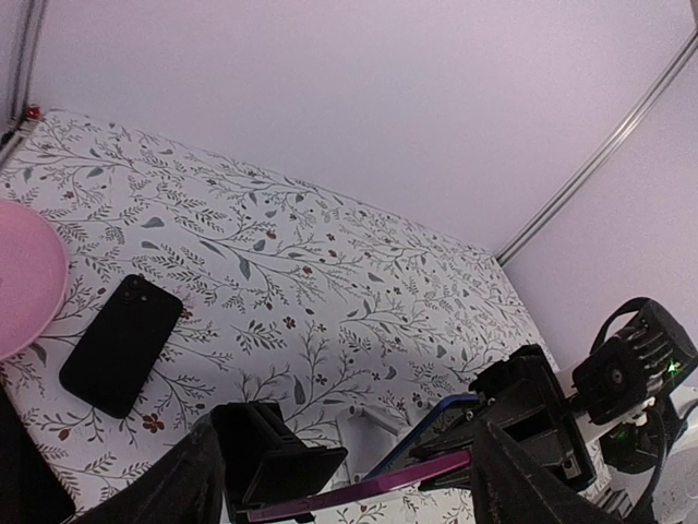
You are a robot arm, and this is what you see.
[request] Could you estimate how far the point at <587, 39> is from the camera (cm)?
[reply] Somewhere near 58.0 centimeters.
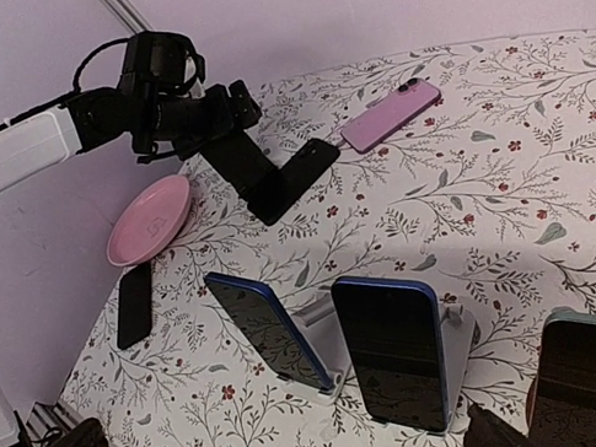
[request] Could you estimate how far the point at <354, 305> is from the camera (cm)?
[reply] Somewhere near 26.5 centimeters.
